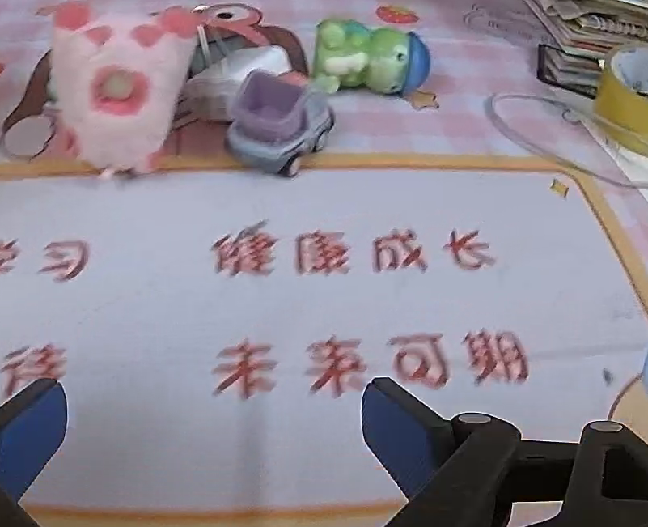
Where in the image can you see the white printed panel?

(152,208)

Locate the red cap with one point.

I can't answer that: there isn't a red cap in the photo.

